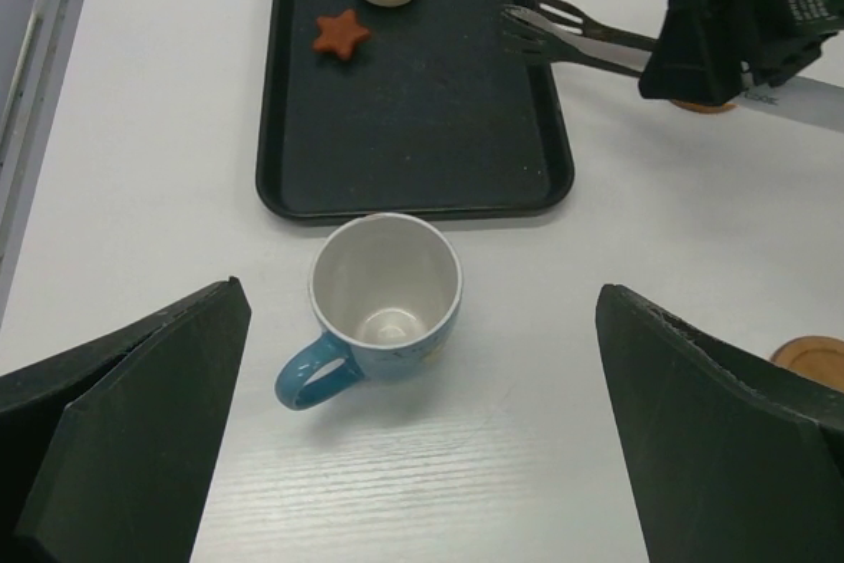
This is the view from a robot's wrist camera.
Is the tool center point of the end effector to the left of the black tray at (415,131)? Write 1 for yes and 0 for no.
0
If someone slid the blue cup over to the black tray at (415,131), would it travel up or down in the frame?
Up
With the gripper held still, toward which side of the image should the blue cup be moved to come in line with it?
Right
